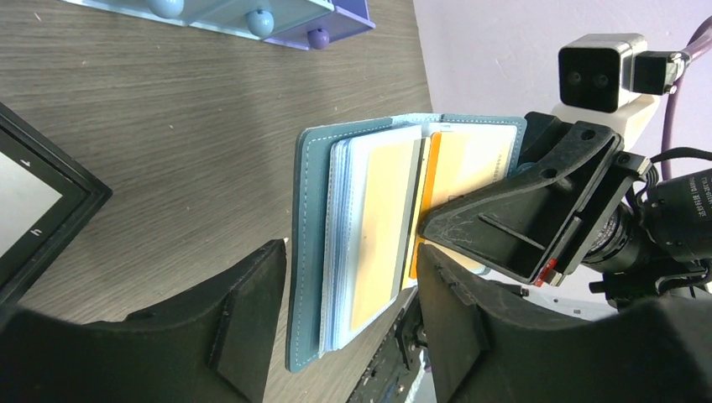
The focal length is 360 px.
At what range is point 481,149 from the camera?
7.56 inches

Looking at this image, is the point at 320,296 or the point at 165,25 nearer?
the point at 320,296

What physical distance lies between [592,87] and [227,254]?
0.883ft

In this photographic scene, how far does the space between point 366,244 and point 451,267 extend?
4.9 cm

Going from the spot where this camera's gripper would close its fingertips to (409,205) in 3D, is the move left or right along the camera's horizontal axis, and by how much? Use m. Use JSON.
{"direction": "right", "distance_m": 0.029}

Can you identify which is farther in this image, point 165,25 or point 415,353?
point 415,353

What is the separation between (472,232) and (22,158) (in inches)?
8.30

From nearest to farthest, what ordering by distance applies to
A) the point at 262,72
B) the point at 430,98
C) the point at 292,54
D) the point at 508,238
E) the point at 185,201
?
the point at 508,238, the point at 185,201, the point at 262,72, the point at 292,54, the point at 430,98

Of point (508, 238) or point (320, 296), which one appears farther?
point (508, 238)

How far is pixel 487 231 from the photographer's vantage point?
20.4cm

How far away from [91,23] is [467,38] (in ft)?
2.069

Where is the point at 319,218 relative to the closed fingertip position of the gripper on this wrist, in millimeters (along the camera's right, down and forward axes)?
(-10, -12, -20)

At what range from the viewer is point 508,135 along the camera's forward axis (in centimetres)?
19.9

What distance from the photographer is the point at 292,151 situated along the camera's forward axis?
13.16 inches

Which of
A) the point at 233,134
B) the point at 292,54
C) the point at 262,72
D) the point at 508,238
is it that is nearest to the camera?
the point at 508,238

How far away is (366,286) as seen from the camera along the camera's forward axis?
6.34 inches

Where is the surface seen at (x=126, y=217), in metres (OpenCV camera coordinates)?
(-0.129, 0.008, 0.202)

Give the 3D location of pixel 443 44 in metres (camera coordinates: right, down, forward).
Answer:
(0.169, -0.305, 0.695)

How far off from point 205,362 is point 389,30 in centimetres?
58.2

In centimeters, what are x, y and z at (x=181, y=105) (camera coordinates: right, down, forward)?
(-11.5, -6.4, 23.8)

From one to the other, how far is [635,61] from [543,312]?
0.210 metres

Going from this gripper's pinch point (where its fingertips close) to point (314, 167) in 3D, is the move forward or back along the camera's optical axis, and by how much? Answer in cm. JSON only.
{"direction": "back", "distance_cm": 2.8}

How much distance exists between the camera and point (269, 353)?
12.0 centimetres

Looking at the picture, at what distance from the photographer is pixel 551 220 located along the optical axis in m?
0.211

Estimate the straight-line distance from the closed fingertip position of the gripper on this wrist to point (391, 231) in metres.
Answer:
0.026

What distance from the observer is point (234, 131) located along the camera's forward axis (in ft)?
0.905

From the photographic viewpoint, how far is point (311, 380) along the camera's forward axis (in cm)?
33.0
